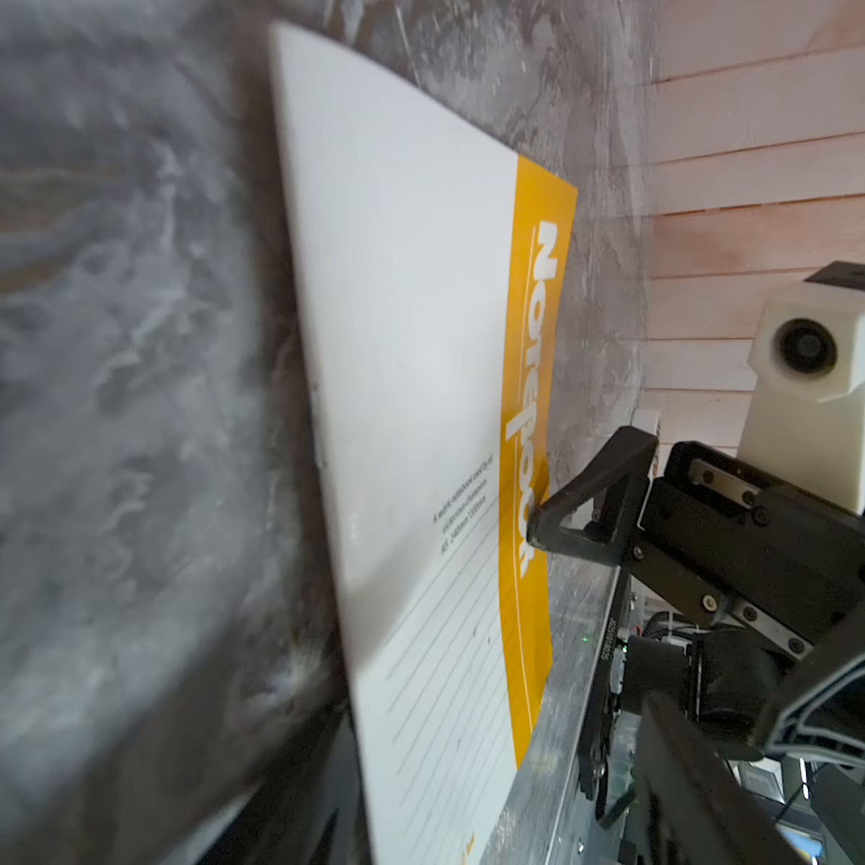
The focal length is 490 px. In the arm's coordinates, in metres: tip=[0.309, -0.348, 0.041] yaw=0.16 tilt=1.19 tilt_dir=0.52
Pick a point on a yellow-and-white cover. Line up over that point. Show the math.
Yellow-and-white cover: pixel (429, 223)
Spot straight below the gripper: (383, 683)
Gap right in the image ~ 0.014 m
Gap up in the image ~ 0.092 m
Image right, in the arm's axes = (cos(yaw), sin(yaw)) = (cos(0.16), sin(0.16)) = (0.987, 0.159)
Image up, in the arm's axes = (-sin(yaw), cos(yaw)) = (-0.159, 0.987)
Move = gap right * image right + gap up * image up = 0.014 * (0.987, 0.159) + 0.092 * (-0.159, 0.987) = (-0.001, 0.093) m
New position = tip + move = (0.309, -0.348) + (-0.001, 0.093) = (0.308, -0.255) m
Length of the move = sqrt((-0.001)**2 + 0.093**2) = 0.093 m
Lined up before the move (within 0.02 m)? 0.093 >= 0.02, so no
